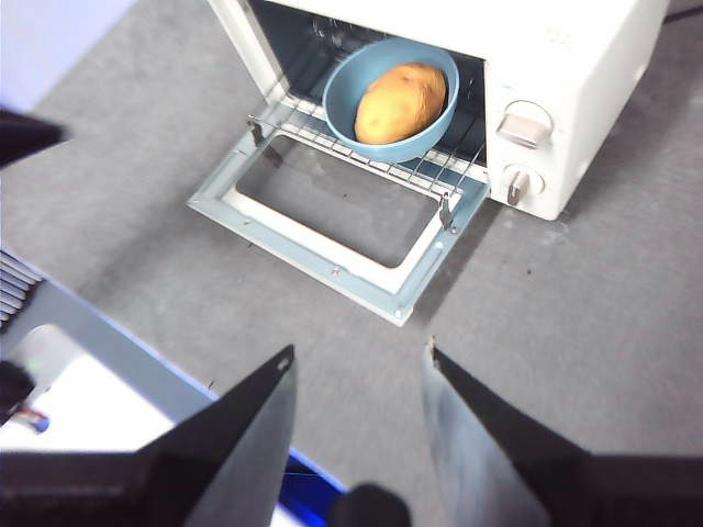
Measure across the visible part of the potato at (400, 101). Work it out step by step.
Actual span: about 6.7 cm
Edges: (400, 64), (400, 139)
Span in the image = 139 - 64 = 75 px
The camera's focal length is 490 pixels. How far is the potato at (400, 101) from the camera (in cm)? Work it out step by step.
Depth = focal length * actual span / span in the image = 490 * 6.7 / 75 = 43.8 cm
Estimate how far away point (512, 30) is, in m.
0.33
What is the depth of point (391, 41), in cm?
43.7
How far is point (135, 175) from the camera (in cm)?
65.4
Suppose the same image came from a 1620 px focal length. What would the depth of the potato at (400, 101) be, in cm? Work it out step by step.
Depth = focal length * actual span / span in the image = 1620 * 6.7 / 75 = 144.7 cm
